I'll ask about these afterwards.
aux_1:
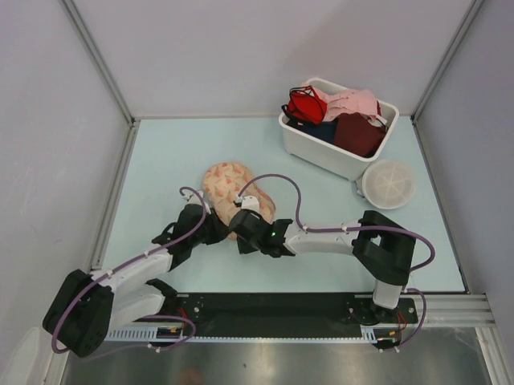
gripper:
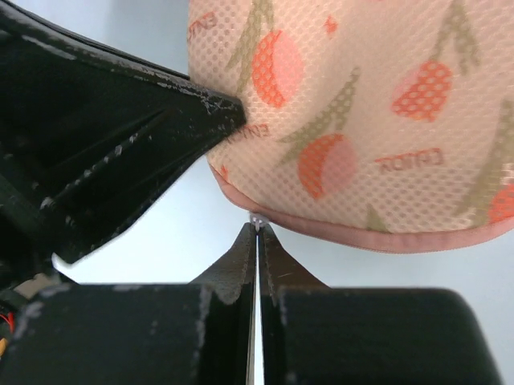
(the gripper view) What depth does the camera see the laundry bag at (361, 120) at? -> The camera is 4.9 inches from the laundry bag at (361, 120).
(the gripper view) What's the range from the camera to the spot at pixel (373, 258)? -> That's 6.8 inches.
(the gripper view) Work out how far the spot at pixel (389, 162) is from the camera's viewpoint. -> About 4.8 inches from the camera.
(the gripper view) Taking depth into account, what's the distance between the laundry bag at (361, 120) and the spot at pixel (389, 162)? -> I get 0.8 inches.
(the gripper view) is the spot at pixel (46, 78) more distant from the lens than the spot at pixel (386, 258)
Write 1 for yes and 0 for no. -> 0
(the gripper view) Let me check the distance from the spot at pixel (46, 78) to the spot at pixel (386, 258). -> The distance is about 6.6 inches.
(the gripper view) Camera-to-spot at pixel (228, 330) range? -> About 2.0 inches from the camera.
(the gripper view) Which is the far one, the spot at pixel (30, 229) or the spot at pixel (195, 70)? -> the spot at pixel (195, 70)
